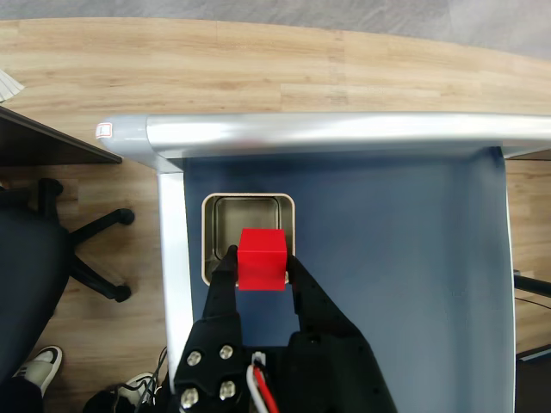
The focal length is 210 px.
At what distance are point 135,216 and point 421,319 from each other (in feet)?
2.903

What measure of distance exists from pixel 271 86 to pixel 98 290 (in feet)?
3.225

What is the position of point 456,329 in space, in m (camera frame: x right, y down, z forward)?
(0.263, 0.174, 0.296)

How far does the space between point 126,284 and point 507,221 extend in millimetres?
1038

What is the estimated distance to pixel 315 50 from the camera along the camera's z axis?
907mm

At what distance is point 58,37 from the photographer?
78.3 cm

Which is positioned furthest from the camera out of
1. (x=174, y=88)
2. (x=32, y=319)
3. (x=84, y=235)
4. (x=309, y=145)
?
(x=174, y=88)

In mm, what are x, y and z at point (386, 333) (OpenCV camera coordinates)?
(156, 170, 283)

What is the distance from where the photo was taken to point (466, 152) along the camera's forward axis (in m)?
0.298

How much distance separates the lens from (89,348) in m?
0.773

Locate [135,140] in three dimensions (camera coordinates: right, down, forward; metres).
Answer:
(-0.092, -0.045, 0.146)

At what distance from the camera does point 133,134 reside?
0.471ft

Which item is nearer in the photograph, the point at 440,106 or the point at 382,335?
the point at 382,335

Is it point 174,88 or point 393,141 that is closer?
point 393,141

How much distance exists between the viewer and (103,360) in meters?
0.776

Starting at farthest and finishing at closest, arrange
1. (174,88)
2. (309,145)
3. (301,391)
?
(174,88) > (309,145) > (301,391)

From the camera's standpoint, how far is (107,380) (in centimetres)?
77.6

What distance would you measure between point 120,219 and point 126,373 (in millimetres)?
575

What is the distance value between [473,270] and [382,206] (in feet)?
0.547

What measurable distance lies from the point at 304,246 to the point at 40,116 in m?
1.099

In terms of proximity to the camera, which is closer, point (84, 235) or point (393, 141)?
point (393, 141)

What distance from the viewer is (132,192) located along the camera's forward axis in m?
0.803

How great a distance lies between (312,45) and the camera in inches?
35.66
